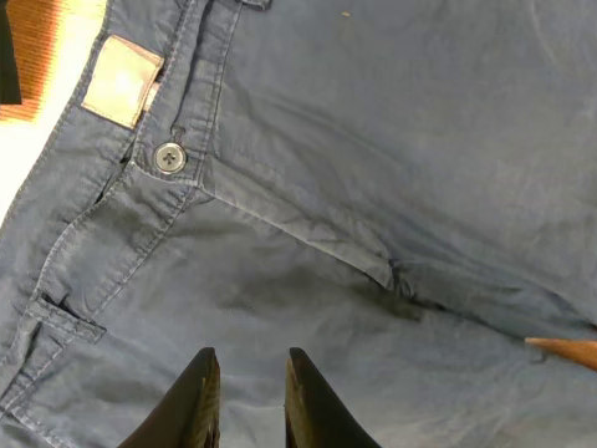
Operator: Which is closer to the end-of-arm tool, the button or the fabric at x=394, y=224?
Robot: the button
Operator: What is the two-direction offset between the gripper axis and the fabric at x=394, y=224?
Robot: right by 0.092 m, down by 0.044 m
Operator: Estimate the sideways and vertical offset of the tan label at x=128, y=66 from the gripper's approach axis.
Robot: left by 0.068 m, up by 0.053 m
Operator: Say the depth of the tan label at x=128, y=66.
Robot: approx. 0.218 m
